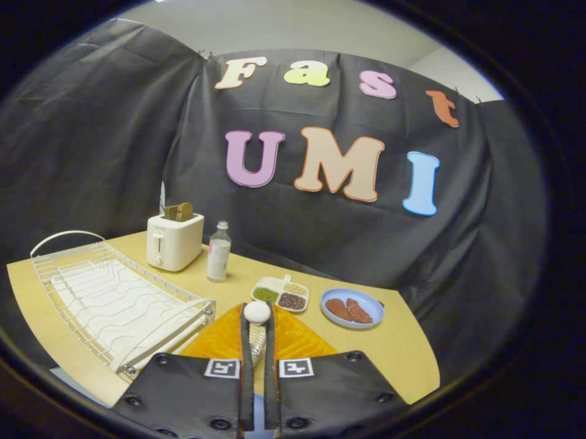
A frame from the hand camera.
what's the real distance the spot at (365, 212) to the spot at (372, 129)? 416 mm
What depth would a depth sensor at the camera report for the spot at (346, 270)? I'd estimate 810 mm.
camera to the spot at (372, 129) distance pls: 739 mm, roughly.
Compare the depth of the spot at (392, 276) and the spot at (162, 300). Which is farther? The spot at (392, 276) is further.
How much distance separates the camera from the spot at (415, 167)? That's 718 mm.
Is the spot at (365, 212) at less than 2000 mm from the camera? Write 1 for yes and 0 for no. 1
